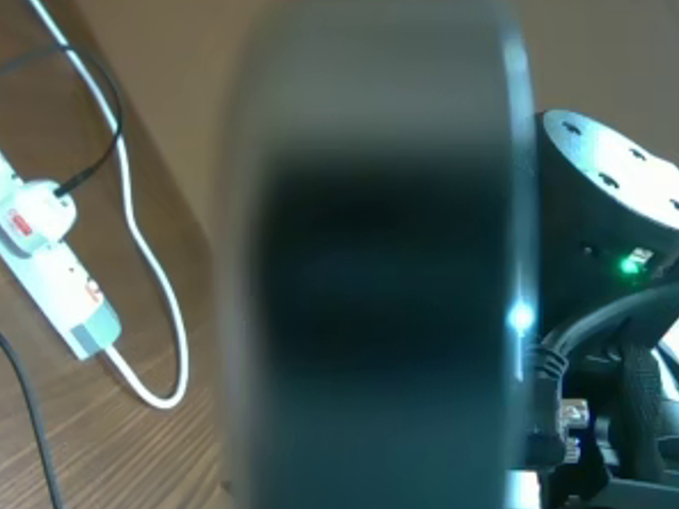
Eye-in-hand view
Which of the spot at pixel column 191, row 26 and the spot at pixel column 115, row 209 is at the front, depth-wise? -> the spot at pixel column 115, row 209
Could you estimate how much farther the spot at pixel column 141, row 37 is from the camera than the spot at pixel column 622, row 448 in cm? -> 76.3 cm
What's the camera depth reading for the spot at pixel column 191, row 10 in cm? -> 98.2 cm
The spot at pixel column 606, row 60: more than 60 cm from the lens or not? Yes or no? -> yes
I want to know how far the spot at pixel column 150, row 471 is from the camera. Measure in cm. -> 66.2 cm
